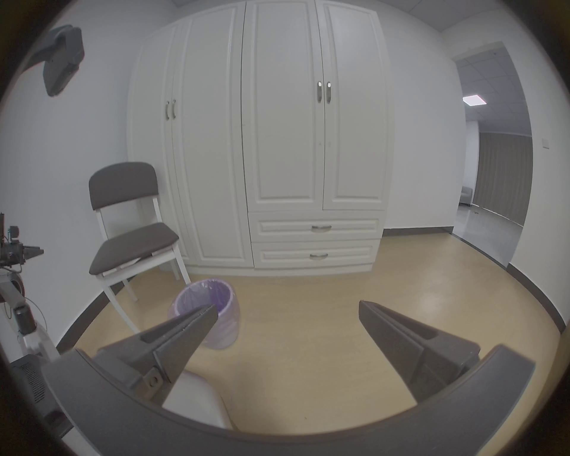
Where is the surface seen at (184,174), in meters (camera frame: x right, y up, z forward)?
(-0.541, 0.293, 0.712)

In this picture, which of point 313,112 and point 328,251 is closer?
point 313,112

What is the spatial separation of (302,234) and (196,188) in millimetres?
633

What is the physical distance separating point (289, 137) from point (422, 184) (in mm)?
1476

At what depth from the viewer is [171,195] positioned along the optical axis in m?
0.75

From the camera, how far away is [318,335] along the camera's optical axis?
1.923ft

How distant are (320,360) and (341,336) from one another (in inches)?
5.81

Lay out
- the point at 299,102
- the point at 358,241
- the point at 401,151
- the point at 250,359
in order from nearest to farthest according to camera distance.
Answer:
the point at 250,359 < the point at 299,102 < the point at 358,241 < the point at 401,151

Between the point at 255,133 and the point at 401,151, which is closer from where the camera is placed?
the point at 255,133

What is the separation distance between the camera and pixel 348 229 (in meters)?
0.83

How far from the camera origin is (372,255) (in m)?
0.90

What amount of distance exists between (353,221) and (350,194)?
0.16 m

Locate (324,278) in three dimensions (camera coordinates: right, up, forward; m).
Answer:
(0.256, -0.317, 0.941)

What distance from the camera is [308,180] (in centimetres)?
73.5

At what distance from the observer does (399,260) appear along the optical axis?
3.462 ft

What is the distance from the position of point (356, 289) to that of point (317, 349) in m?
0.44

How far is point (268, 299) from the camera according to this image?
0.80m

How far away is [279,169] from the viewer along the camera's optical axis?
2.350 ft

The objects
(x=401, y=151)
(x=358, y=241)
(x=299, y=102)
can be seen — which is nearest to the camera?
(x=299, y=102)

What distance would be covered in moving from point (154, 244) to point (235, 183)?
1.522ft

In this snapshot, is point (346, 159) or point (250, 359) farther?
point (346, 159)

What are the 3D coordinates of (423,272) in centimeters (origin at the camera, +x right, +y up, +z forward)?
(103.3, -32.8, 87.9)

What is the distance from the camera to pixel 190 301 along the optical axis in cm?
53.1
